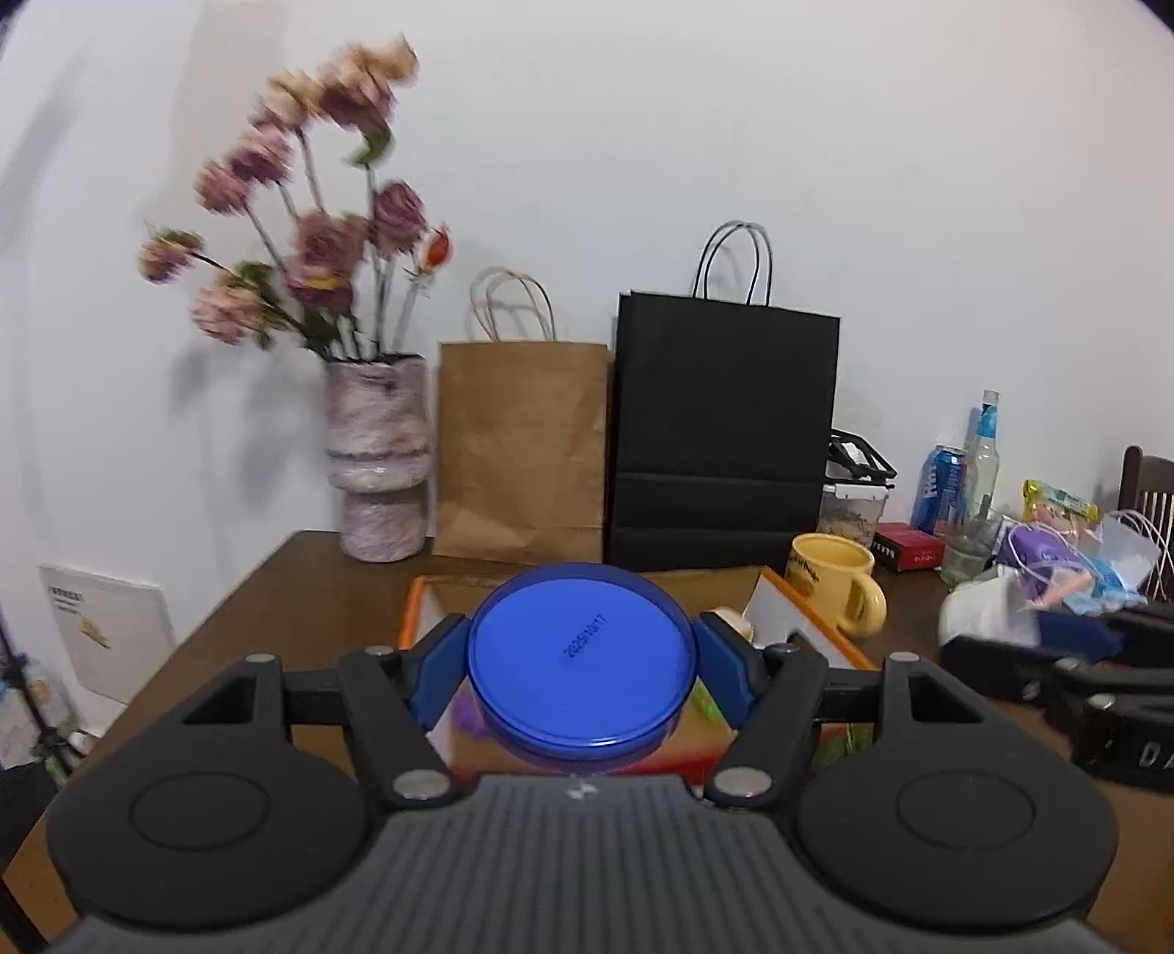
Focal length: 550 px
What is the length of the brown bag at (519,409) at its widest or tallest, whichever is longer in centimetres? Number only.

35.2

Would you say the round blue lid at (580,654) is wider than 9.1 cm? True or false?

false

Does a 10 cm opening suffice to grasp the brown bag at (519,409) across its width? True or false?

false

